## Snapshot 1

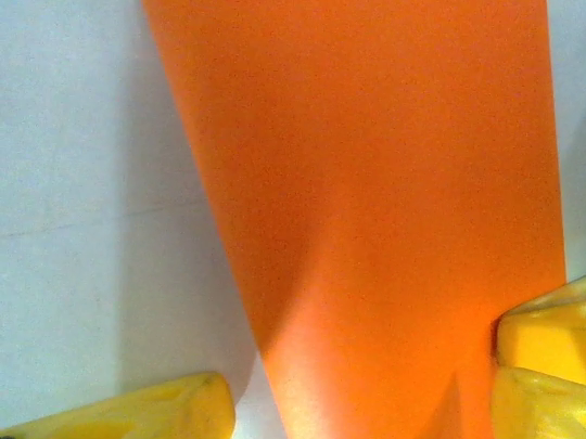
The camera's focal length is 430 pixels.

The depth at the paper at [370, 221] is ten centimetres.
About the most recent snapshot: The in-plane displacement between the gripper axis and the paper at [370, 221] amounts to zero centimetres right and three centimetres up.
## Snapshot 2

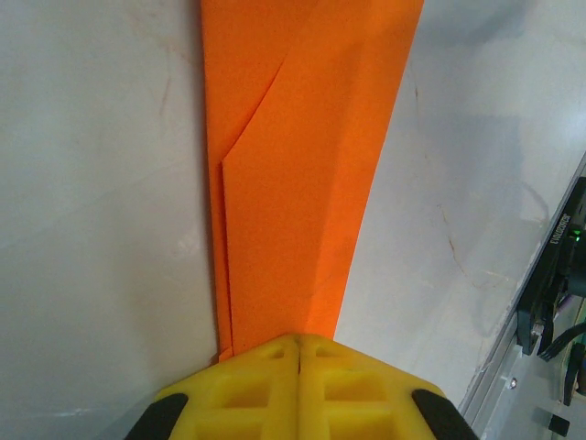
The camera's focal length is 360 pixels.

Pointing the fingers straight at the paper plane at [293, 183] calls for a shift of zero centimetres left and five centimetres up.
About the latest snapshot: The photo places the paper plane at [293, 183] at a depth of eight centimetres.
